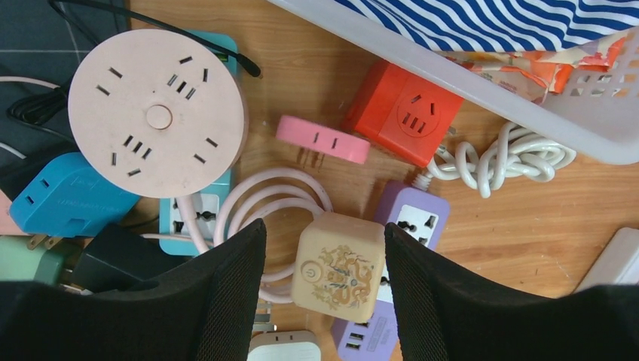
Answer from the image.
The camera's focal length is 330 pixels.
<question>Would the claim 'the pink plug at (302, 133) sits to the left of the white power strip at (616, 267) from the camera's view' be accurate?
[a] yes
[b] no</question>
<answer>a</answer>
<question>Which way would a fan aimed from the pink plug at (302, 133) at the white power strip at (616, 267) push the air, left or right as seen by the camera?
[a] right
[b] left</question>
<answer>a</answer>
